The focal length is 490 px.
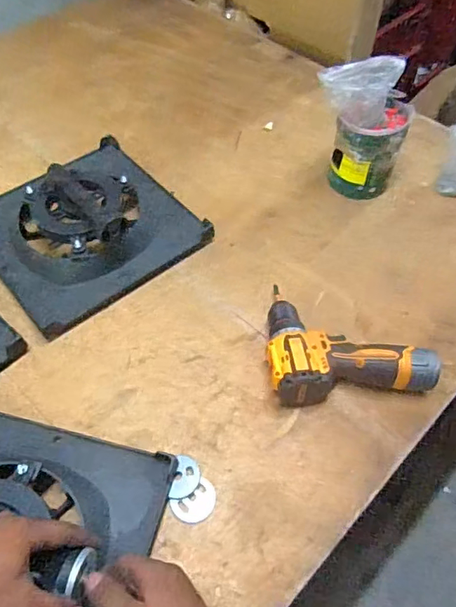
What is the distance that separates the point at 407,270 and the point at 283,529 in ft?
1.355

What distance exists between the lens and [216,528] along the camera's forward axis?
53.2cm

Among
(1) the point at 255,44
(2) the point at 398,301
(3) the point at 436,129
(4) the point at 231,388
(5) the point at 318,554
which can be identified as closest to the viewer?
(5) the point at 318,554

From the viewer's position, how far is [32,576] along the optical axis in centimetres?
39.2

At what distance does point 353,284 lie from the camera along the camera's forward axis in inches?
28.48

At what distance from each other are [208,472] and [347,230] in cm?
43.7

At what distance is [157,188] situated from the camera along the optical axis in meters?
0.781

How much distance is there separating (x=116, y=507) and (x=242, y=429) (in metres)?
0.169

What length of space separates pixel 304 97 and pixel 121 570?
0.885m

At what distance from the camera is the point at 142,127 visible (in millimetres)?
922

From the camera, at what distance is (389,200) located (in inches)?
32.08

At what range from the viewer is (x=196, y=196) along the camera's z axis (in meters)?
0.823

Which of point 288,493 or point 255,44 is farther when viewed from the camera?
point 255,44

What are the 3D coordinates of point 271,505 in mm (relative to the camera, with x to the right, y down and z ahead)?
(49, 226, 543)

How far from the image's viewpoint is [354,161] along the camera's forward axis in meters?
0.763

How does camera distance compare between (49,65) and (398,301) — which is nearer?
(398,301)

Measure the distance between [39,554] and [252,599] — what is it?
0.220 metres

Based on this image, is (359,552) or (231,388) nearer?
(231,388)

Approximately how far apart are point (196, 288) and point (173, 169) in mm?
259

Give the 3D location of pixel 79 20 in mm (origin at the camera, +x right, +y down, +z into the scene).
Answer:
(-330, -628, 1108)

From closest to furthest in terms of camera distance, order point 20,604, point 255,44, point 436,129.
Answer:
1. point 20,604
2. point 436,129
3. point 255,44

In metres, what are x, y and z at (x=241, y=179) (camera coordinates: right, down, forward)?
(0.024, -0.215, 0.854)

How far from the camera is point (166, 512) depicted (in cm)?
54.0
